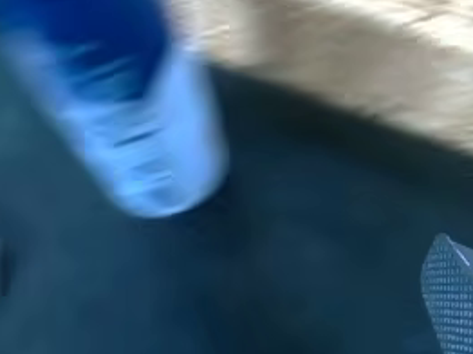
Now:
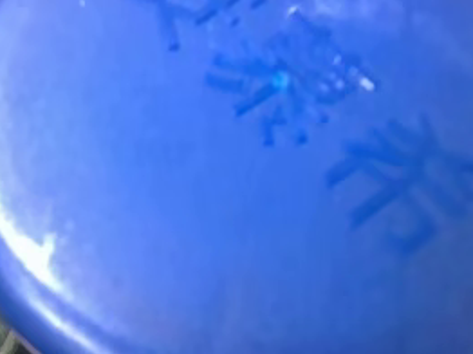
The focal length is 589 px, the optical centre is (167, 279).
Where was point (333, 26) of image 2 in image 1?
out of view
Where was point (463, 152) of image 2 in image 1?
out of view
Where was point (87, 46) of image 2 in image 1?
out of view
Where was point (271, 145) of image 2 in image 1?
out of view
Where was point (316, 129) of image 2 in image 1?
out of view
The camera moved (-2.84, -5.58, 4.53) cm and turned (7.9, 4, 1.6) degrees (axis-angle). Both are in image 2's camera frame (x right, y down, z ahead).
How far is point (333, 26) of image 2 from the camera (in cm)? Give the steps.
In image 1: out of view, so can't triangulate
Depth by eye: about 6.1 cm
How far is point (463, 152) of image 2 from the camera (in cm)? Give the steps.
In image 1: out of view, so can't triangulate
Depth by eye: about 5.8 cm
